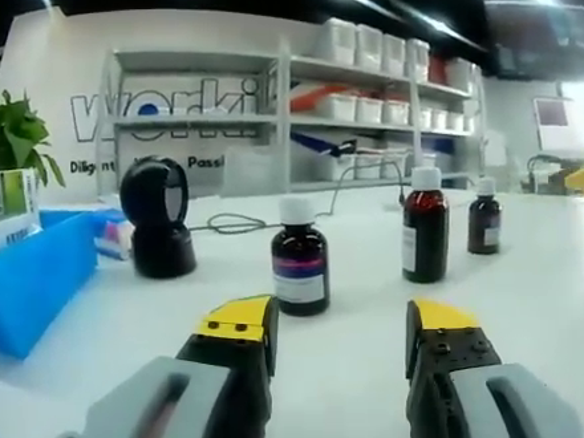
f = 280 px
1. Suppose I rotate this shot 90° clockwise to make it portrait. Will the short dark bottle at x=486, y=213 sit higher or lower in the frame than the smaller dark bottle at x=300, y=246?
lower
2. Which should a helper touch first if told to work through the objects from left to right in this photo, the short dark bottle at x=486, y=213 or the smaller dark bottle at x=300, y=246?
the smaller dark bottle
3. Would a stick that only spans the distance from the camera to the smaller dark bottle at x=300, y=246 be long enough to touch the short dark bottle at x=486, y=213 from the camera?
no
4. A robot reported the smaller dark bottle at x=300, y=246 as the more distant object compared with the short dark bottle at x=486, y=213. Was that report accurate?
no
